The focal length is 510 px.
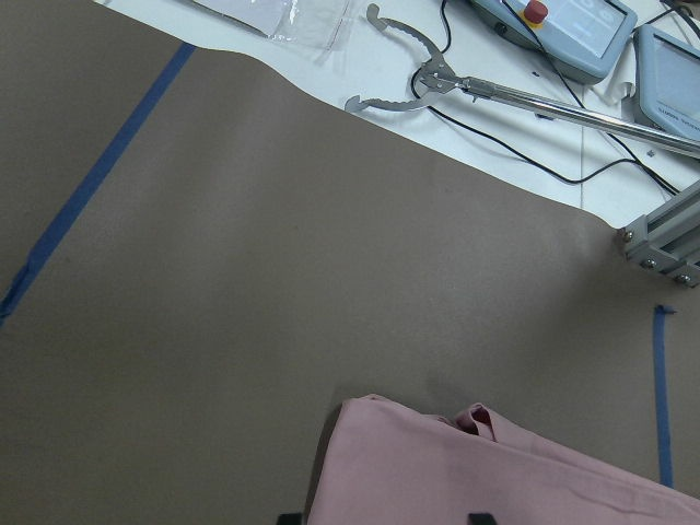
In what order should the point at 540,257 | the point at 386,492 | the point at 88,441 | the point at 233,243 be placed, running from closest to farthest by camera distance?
the point at 88,441 < the point at 386,492 < the point at 233,243 < the point at 540,257

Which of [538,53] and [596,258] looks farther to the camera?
[538,53]

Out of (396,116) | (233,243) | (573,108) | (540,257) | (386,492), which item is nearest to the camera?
(386,492)

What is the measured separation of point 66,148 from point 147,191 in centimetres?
5.4

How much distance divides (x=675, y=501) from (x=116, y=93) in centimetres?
44.4

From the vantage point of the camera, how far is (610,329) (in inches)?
14.49

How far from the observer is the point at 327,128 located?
375mm

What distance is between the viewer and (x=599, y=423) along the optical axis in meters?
0.33

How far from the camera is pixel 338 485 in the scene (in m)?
0.26

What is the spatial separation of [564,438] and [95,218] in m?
0.31

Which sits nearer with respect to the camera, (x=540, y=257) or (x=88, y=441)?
(x=88, y=441)

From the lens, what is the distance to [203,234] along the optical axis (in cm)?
30.6

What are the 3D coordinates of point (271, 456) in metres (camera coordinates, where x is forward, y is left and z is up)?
(0.261, 0.040, -0.098)

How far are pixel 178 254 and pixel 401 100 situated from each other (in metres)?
0.36

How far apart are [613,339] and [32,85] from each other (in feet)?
1.39

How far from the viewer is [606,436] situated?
32.6cm

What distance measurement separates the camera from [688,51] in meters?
0.76

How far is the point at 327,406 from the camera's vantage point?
0.925ft

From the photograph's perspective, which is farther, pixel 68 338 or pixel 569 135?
pixel 569 135

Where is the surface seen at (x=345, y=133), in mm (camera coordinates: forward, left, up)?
(378, 4, 98)

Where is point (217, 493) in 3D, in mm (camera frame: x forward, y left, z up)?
(246, 64, -110)

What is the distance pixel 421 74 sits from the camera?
22.99 inches

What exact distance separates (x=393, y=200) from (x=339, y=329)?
0.357ft
